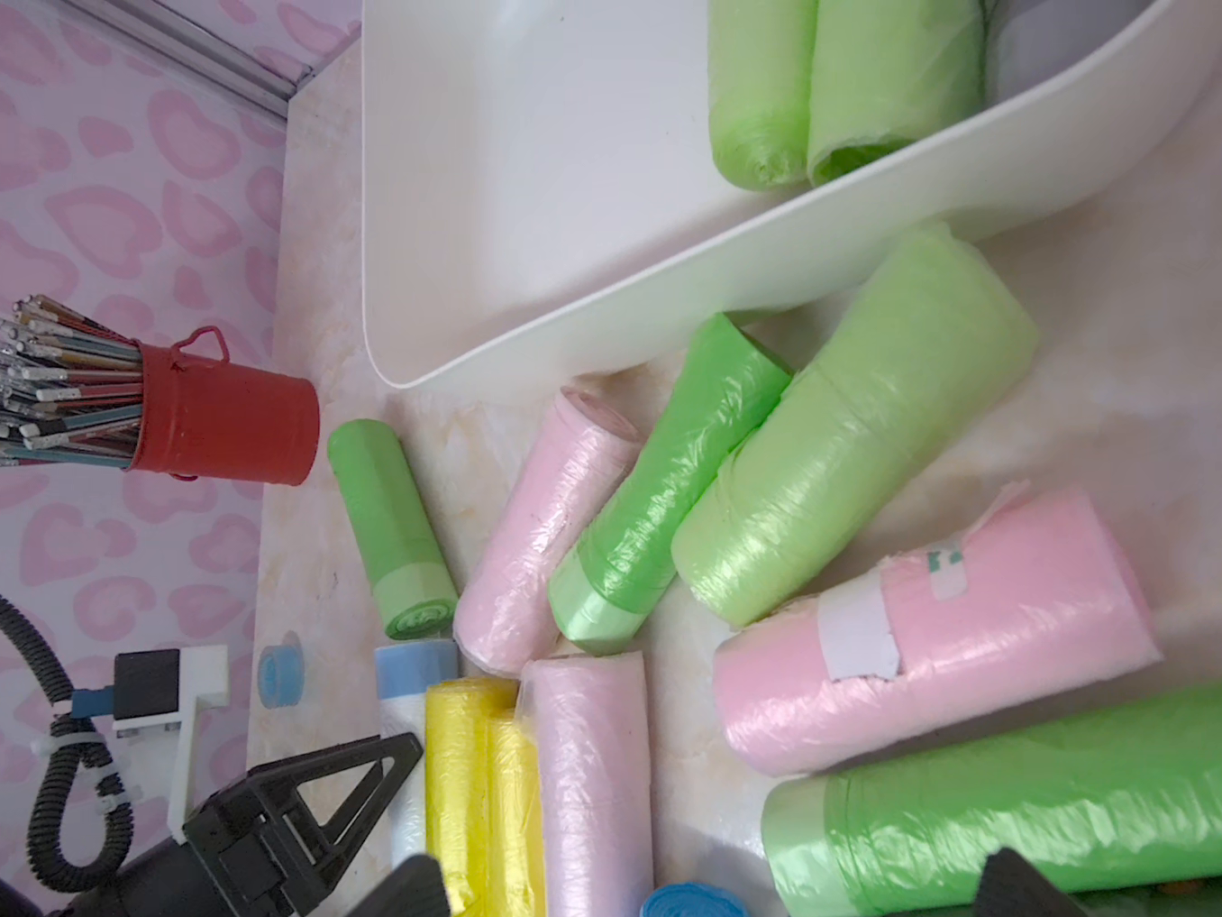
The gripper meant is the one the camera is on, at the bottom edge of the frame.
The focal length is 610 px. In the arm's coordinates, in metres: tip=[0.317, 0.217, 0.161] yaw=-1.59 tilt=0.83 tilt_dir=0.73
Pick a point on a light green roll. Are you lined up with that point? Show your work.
Light green roll: at (897, 77)
Going straight down, the gripper lands at: (928, 755)
Error right in the picture ~ 0.005 m (measured in the arm's xy plane; from this camera angle, the point appears left of the landing spot)
Error up in the picture ~ 0.187 m
Picture right, in the arm's axes = (cos(yaw), sin(yaw)) = (cos(-1.59), sin(-1.59)) = (-0.019, -1.000)
Picture up, in the arm's axes = (-sin(yaw), cos(yaw)) = (1.000, -0.019)
Move = error right * picture right + error up * picture up = 0.005 * (-0.019, -1.000) + 0.187 * (1.000, -0.019) = (0.187, -0.009) m
Target = tip + move = (0.317, 0.217) + (0.187, -0.009) = (0.504, 0.208) m
Distance to move = sqrt(0.187**2 + (-0.009)**2) = 0.187 m
Lined up (within 0.02 m)? 0.187 >= 0.02, so no
